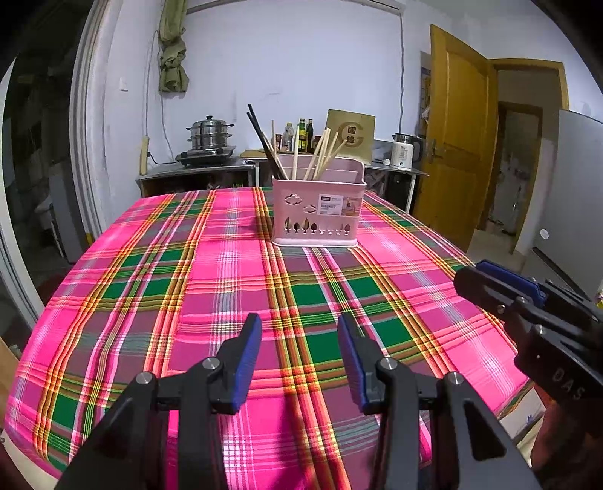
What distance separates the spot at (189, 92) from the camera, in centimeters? About 123.4 cm from the camera.
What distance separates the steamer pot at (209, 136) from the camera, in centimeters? About 118.6 cm from the camera.
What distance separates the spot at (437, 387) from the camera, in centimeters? About 6.3 cm from the camera.
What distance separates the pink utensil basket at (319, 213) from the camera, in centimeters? About 35.9 cm from the camera.
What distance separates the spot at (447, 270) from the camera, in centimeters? About 33.9 cm from the camera.
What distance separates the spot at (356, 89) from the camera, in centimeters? About 136.8 cm from the camera.
